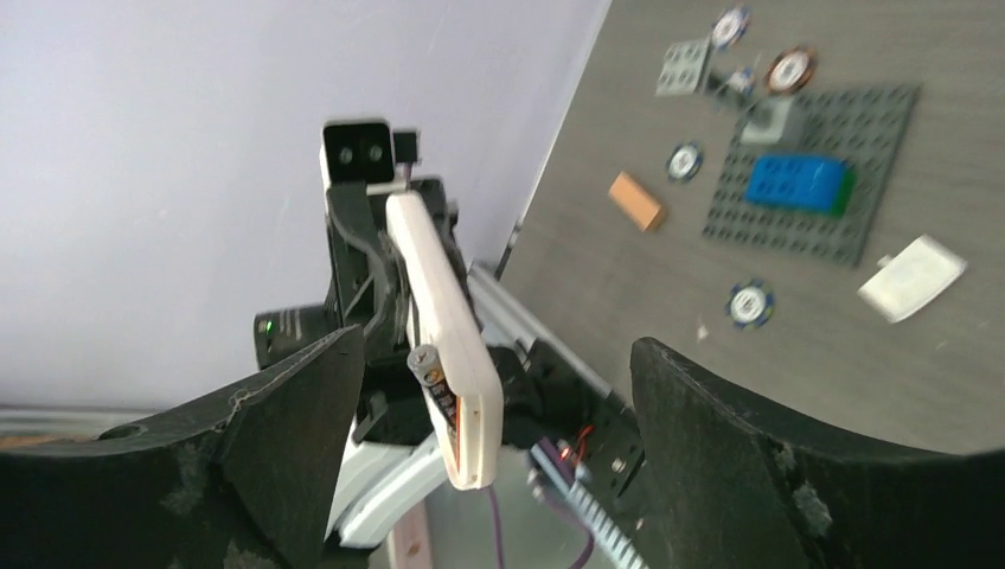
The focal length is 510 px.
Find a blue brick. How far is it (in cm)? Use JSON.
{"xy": [797, 180], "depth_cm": 35.2}
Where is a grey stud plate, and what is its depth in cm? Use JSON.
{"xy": [870, 129], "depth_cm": 35.5}
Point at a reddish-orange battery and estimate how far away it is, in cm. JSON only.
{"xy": [442, 389], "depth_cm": 16.0}
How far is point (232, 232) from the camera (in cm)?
61.4
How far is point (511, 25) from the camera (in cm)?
66.1
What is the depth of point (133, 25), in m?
0.49
